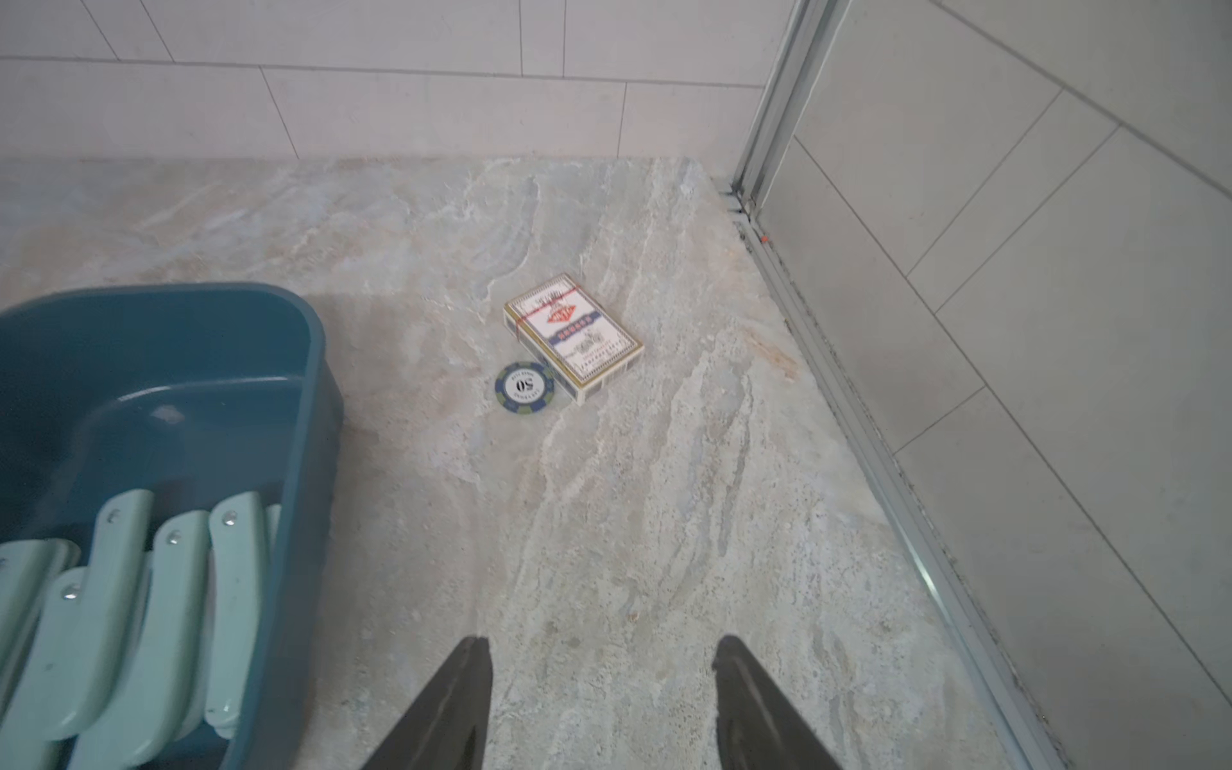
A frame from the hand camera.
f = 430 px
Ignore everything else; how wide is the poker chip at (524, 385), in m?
0.041 metres
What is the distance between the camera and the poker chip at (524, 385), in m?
0.296 metres
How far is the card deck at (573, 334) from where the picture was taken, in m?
0.304 metres
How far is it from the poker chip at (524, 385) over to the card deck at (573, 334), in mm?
48 millimetres
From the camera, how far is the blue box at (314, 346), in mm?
221 millimetres
